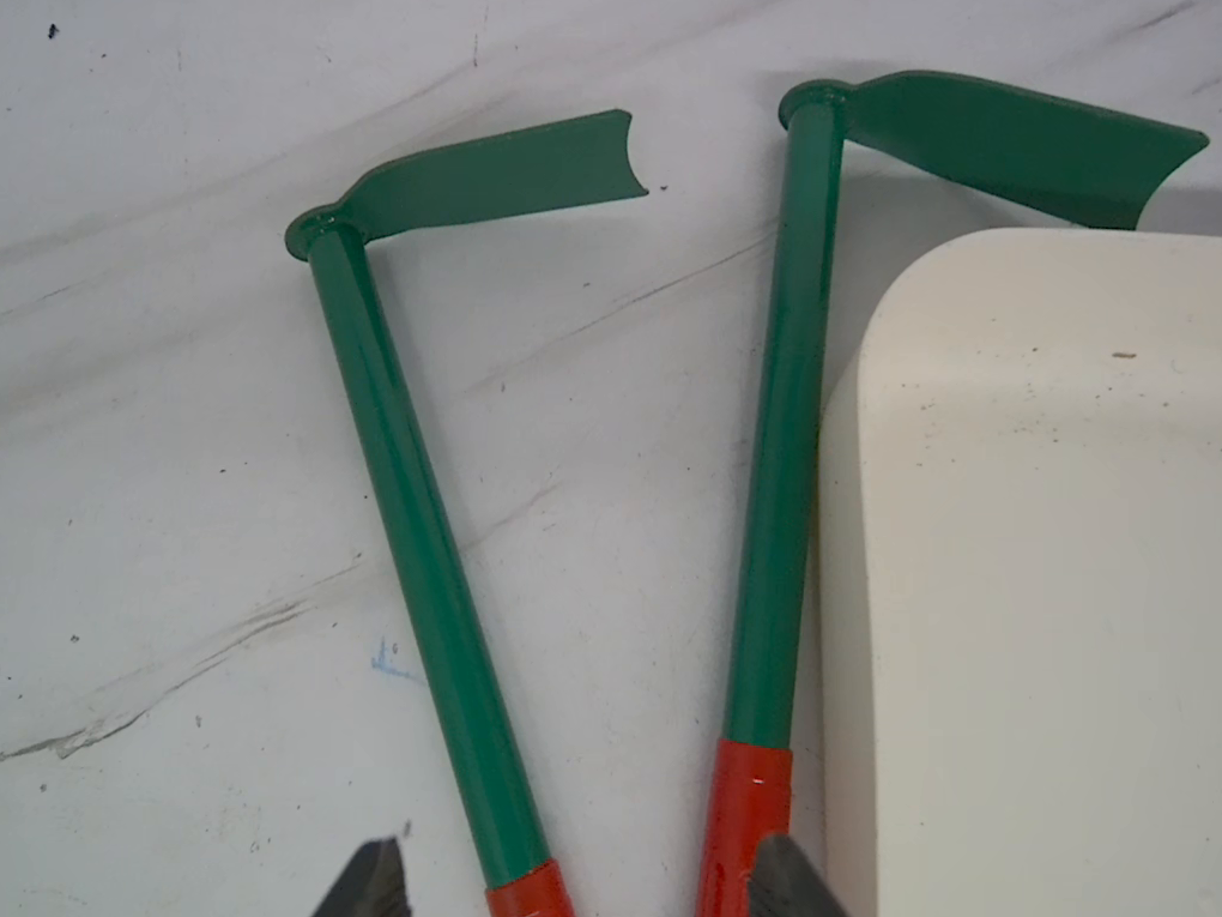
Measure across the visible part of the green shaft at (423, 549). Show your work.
Physical size ≈ 22.0 cm
Opposite edges: (328, 225), (520, 876)
Apparent size = √((520 − 328)² + (876 − 225)²) = 679 px
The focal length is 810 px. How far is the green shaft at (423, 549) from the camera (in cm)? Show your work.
Depth = focal length × physical size ÷ apparent size = 810 × 22.0 ÷ 679 = 26.2 cm
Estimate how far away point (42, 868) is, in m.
0.27
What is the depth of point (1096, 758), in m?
0.26
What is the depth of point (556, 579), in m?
0.29
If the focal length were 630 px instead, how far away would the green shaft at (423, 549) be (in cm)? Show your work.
Depth = focal length × physical size ÷ apparent size = 630 × 22.0 ÷ 679 = 20.4 cm
